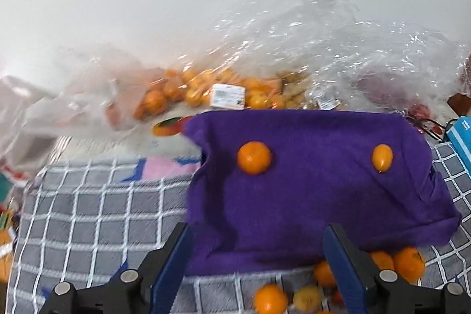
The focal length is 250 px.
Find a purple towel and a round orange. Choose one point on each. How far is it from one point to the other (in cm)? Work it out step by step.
Purple towel: pixel (266, 221), depth ~ 27.1 cm
Round orange: pixel (254, 156), depth ~ 29.4 cm
Offset in the image plane ~ 7.5 cm
Depth offset = 29.4 - 27.1 = 2.3 cm
Total distance = sqrt(offset in the image plane**2 + depth offset**2) = sqrt(7.5**2 + 2.3**2) = 7.8 cm
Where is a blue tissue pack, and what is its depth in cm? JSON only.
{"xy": [463, 140], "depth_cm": 34.0}
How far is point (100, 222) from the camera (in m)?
0.250
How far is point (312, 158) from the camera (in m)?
0.336
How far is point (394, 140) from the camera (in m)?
0.363
